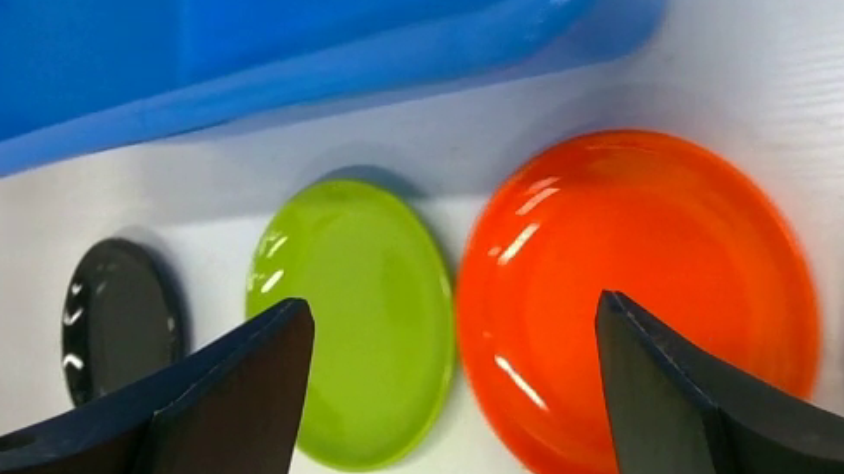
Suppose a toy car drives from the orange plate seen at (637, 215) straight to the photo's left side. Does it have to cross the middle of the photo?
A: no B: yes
B
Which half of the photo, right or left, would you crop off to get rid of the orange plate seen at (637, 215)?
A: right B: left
A
